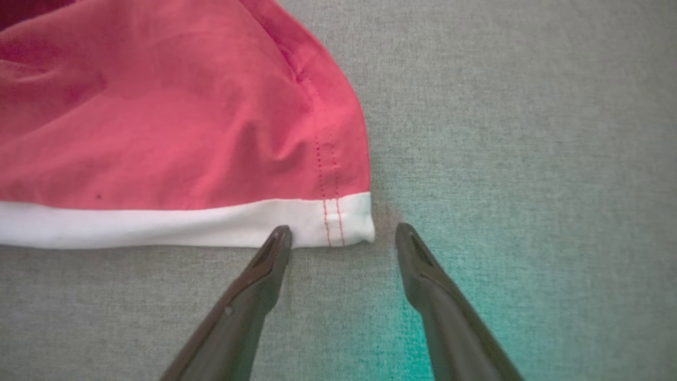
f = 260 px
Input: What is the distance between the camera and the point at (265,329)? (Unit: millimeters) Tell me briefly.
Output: Roughly 100 millimeters.
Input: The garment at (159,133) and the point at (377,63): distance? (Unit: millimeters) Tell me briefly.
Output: Around 100 millimeters, point to point.
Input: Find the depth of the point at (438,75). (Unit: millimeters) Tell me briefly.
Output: I'd estimate 117 millimeters.
